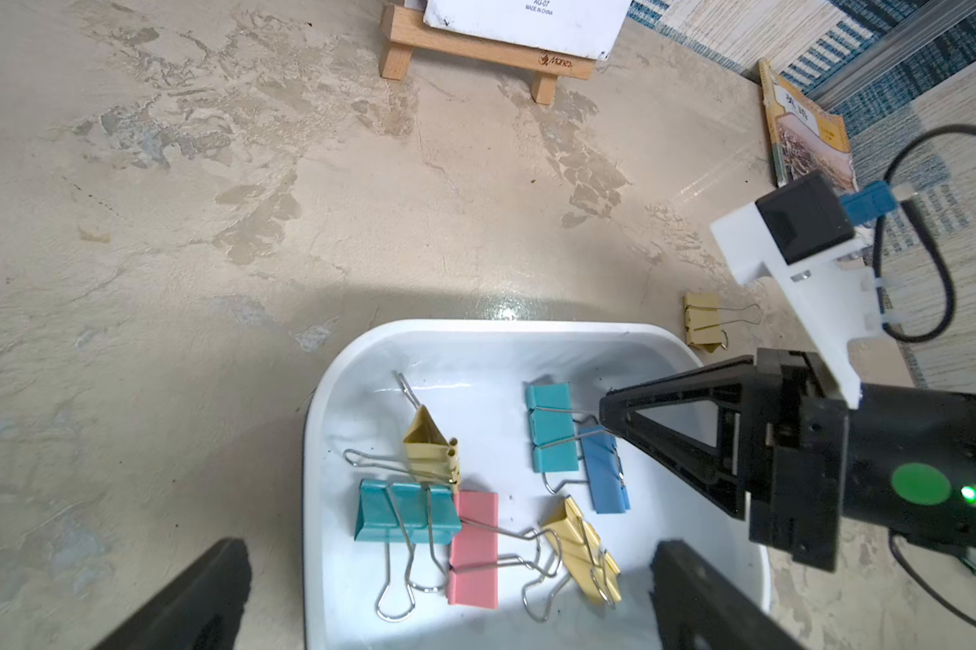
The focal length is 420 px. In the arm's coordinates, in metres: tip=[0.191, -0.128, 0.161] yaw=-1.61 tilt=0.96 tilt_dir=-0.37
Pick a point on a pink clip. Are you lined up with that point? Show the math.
Pink clip: at (475, 549)
Where the gripper would land if lowered vertically: (339, 538)
Error right in the image ≈ 0.068 m
Error up in the image ≈ -0.006 m
Image right, in the arm's axes = (cos(yaw), sin(yaw)) = (cos(-1.61), sin(-1.61)) = (-0.039, -0.999)
Image up, in the arm's axes = (-sin(yaw), cos(yaw)) = (0.999, -0.039)
Move = error right × image right + error up × image up = 0.068 × (-0.039, -0.999) + (-0.006) × (0.999, -0.039) = (-0.009, -0.068) m
Target = tip + move = (0.191, -0.128) + (-0.009, -0.068) = (0.182, -0.196) m
Distance to move = √((-0.009)² + (-0.068)²) = 0.069 m
Lined up (within 0.02 m)? 0.069 ≥ 0.02, so no
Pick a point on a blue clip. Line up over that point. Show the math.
Blue clip: at (605, 477)
Where the gripper would land if lowered vertically: (339, 538)
Error right in the image ≈ 0.165 m
Error up in the image ≈ 0.029 m
Image right, in the arm's axes = (cos(yaw), sin(yaw)) = (cos(-1.61), sin(-1.61)) = (-0.039, -0.999)
Image up, in the arm's axes = (-sin(yaw), cos(yaw)) = (0.999, -0.039)
Move = error right × image right + error up × image up = 0.165 × (-0.039, -0.999) + 0.029 × (0.999, -0.039) = (0.023, -0.166) m
Target = tip + move = (0.191, -0.128) + (0.023, -0.166) = (0.214, -0.294) m
Distance to move = √(0.023² + (-0.166)²) = 0.168 m
Lined up before moving (within 0.02 m)? 0.168 ≥ 0.02, so no
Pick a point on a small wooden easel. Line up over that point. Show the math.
Small wooden easel: at (478, 51)
Where the gripper would land if lowered vertically: (339, 538)
Error right in the image ≈ 0.065 m
Error up in the image ≈ 0.314 m
Image right, in the arm's axes = (cos(yaw), sin(yaw)) = (cos(-1.61), sin(-1.61)) = (-0.039, -0.999)
Image up, in the arm's axes = (-sin(yaw), cos(yaw)) = (0.999, -0.039)
Move = error right × image right + error up × image up = 0.065 × (-0.039, -0.999) + 0.314 × (0.999, -0.039) = (0.311, -0.077) m
Target = tip + move = (0.191, -0.128) + (0.311, -0.077) = (0.502, -0.205) m
Distance to move = √(0.311² + (-0.077)²) = 0.320 m
Lined up before moving (within 0.02 m)? 0.320 ≥ 0.02, so no
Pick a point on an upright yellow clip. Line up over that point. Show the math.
Upright yellow clip: at (430, 450)
Where the gripper would land if lowered vertically: (339, 538)
Error right in the image ≈ 0.029 m
Error up in the image ≈ 0.034 m
Image right, in the arm's axes = (cos(yaw), sin(yaw)) = (cos(-1.61), sin(-1.61)) = (-0.039, -0.999)
Image up, in the arm's axes = (-sin(yaw), cos(yaw)) = (0.999, -0.039)
Move = error right × image right + error up × image up = 0.029 × (-0.039, -0.999) + 0.034 × (0.999, -0.039) = (0.033, -0.030) m
Target = tip + move = (0.191, -0.128) + (0.033, -0.030) = (0.224, -0.158) m
Distance to move = √(0.033² + (-0.030)²) = 0.045 m
Lined up before moving (within 0.02 m)? 0.045 ≥ 0.02, so no
